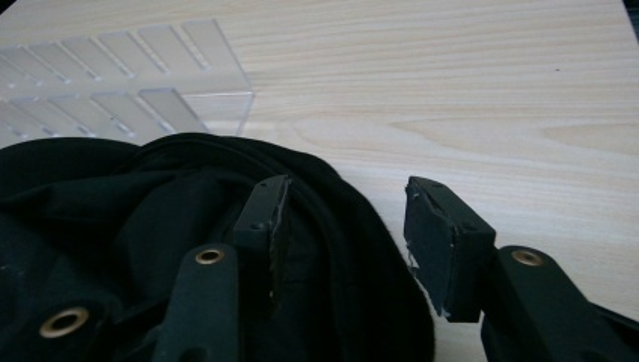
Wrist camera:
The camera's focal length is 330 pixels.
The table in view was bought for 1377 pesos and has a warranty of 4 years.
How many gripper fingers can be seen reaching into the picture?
Two
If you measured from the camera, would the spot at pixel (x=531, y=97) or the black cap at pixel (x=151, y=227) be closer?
The black cap at pixel (x=151, y=227)
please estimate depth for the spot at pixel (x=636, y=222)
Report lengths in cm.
15.5 cm
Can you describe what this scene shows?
A dark gripper reaches over a light tabletop with a wood-grain look. A black fabric item lies beneath it on the left, and a see-through slotted object sits behind that.
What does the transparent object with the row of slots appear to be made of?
Clear plastic
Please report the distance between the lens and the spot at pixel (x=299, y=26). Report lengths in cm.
30.9 cm
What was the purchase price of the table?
The table was bought for 1377 pesos.
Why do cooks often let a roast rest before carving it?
Resting helps the meat hold on to its juices when it is cut.
